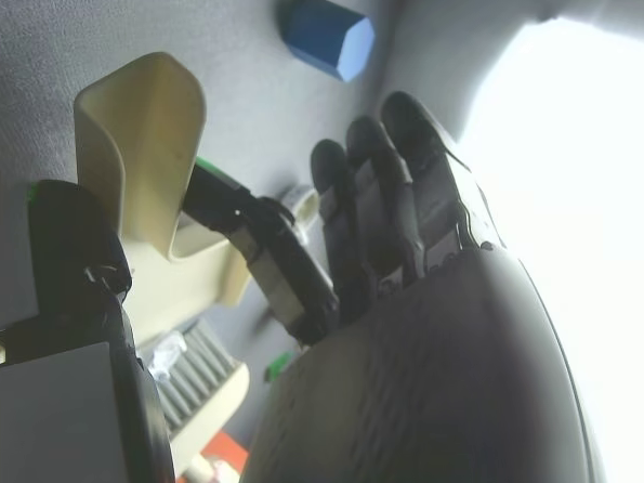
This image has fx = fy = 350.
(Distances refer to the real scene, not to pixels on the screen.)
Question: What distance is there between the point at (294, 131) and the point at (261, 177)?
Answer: ~4 cm.

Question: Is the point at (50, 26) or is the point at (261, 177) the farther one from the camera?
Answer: The point at (261, 177).

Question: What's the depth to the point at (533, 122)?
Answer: ~25 cm.

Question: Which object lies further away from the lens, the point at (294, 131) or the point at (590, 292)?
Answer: The point at (590, 292).

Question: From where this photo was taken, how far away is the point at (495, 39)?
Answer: ~24 cm.

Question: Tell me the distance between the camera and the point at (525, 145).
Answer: ~26 cm.

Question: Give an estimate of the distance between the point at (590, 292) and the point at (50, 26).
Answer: ~37 cm.

